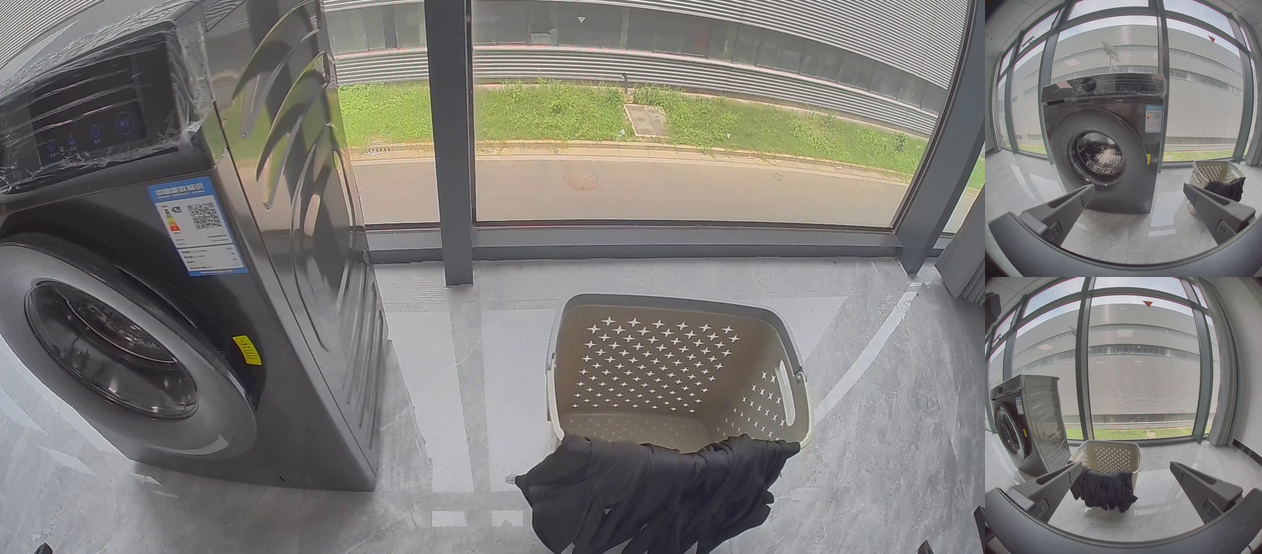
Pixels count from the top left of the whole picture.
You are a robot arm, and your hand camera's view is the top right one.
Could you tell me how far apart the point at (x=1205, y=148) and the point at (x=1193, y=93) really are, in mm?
~765 millimetres
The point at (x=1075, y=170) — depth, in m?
~0.481 metres
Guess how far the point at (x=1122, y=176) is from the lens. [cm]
~44.4 centimetres
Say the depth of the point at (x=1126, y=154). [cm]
~38.6 centimetres
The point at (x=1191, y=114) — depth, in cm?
~90.5 centimetres
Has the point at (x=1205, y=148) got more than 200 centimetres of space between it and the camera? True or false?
False
